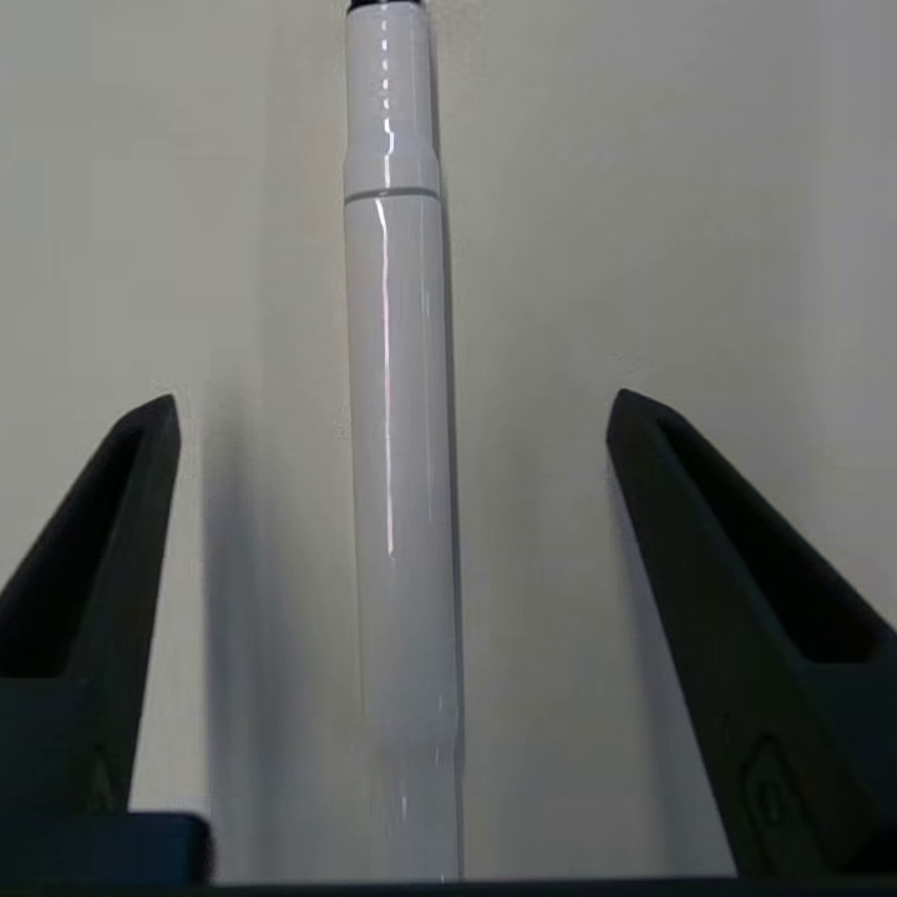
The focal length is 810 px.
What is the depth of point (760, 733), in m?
0.082
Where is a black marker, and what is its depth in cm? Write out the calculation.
Position in the image: (400, 437)
Edges: (350, 441), (452, 438)
Apparent size = √((452 − 350)² + (441 − 438)²) = 102 px
Physical size ≈ 1.8 cm
Distance = focal length × physical size ÷ apparent size = 810 × 1.8 ÷ 102 = 14.3 cm
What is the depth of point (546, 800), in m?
0.140
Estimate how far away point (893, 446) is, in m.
0.131
